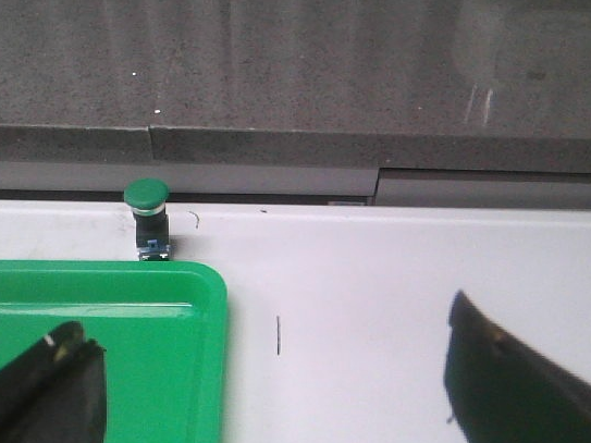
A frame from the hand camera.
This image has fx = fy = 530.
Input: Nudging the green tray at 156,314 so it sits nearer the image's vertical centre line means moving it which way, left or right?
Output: Right
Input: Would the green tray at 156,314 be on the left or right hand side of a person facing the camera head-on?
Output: Right
